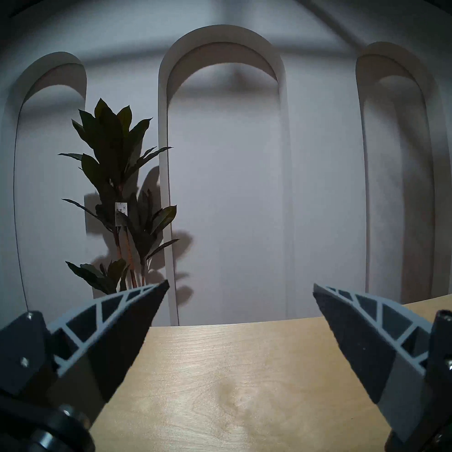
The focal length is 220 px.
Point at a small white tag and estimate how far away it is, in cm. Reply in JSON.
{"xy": [119, 206], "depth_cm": 112.1}
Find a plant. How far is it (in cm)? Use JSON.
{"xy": [105, 279], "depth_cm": 102.9}
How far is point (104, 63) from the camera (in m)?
1.217
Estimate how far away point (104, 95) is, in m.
1.235
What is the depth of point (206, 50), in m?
1.447
